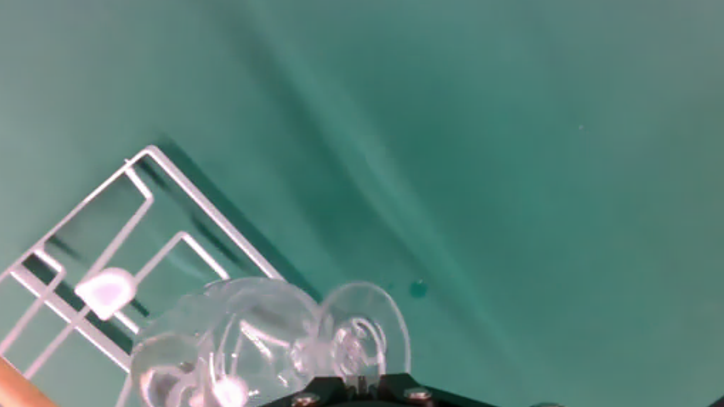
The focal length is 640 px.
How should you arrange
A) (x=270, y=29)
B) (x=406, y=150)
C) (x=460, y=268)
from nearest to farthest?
(x=270, y=29)
(x=406, y=150)
(x=460, y=268)

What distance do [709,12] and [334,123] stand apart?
0.857 feet

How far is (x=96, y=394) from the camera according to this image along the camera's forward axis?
1.634 feet

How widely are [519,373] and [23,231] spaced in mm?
387

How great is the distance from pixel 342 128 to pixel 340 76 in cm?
3.6

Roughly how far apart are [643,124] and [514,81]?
3.93 inches

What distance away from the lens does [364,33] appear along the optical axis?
0.424 m

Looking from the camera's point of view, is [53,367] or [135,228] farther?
[53,367]

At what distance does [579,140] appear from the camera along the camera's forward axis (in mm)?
455

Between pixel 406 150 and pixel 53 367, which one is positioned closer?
pixel 406 150

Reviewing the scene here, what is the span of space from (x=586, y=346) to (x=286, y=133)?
0.953 feet

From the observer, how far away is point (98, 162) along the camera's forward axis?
0.441 meters

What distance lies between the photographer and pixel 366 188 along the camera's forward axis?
45.8 centimetres

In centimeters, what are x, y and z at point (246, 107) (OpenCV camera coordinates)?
(-7.8, -6.5, 43.5)

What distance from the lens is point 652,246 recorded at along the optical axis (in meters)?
0.485

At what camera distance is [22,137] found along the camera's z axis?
432 millimetres

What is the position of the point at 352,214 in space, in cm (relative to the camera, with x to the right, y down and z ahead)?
(-0.7, 0.8, 46.3)

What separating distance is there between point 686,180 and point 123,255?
0.411 metres

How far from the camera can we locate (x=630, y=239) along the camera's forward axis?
1.581ft

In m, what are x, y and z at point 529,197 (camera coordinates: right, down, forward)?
(0.122, -0.005, 0.467)

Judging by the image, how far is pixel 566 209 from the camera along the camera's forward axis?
471 millimetres

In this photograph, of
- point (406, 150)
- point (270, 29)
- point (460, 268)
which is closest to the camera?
point (270, 29)
